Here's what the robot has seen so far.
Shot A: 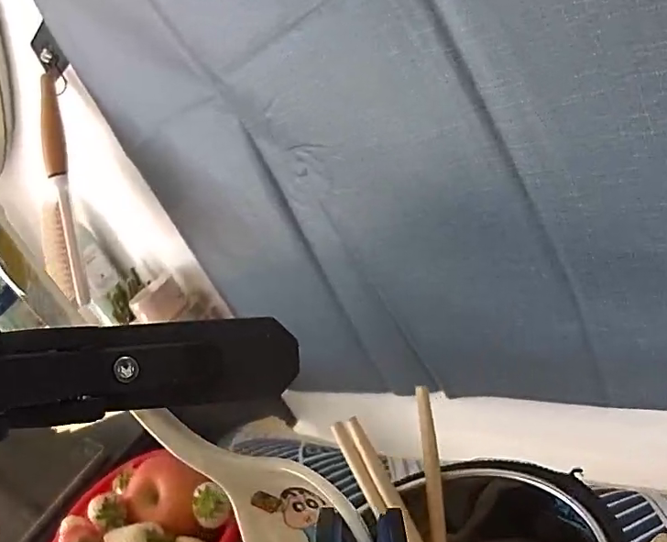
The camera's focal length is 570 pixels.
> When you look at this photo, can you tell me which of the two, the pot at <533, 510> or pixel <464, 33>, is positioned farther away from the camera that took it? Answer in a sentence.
Checking the pot at <533, 510> against pixel <464, 33>, the farther from the camera turns out to be pixel <464, 33>.
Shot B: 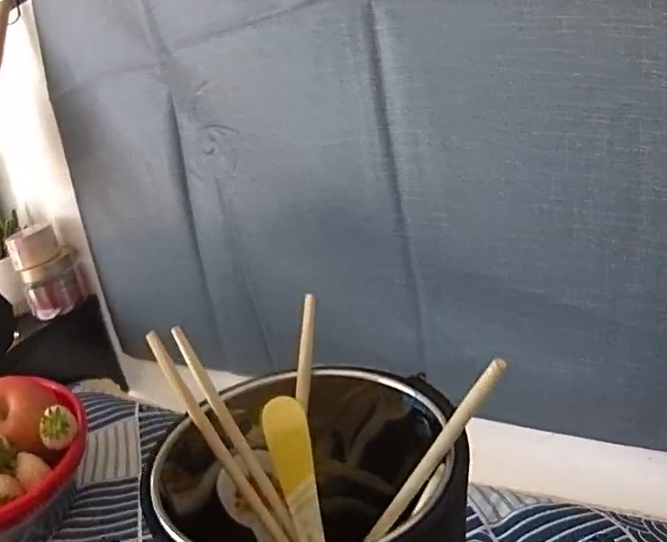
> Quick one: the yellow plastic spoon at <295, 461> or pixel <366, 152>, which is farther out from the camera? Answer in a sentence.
Checking pixel <366, 152> against the yellow plastic spoon at <295, 461>, the farther from the camera turns out to be pixel <366, 152>.
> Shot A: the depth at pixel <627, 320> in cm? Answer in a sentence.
The range from the camera to pixel <627, 320> is 30.2 cm.
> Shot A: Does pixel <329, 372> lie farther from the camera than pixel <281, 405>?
no
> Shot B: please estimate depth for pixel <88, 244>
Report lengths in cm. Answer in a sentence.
Along the camera's viewing axis, pixel <88, 244> is 58.8 cm out.
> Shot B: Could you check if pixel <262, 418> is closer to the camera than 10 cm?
no
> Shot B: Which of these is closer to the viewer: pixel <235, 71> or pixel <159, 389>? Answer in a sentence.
Weighing pixel <235, 71> against pixel <159, 389> for camera distance, the nearer is pixel <235, 71>.
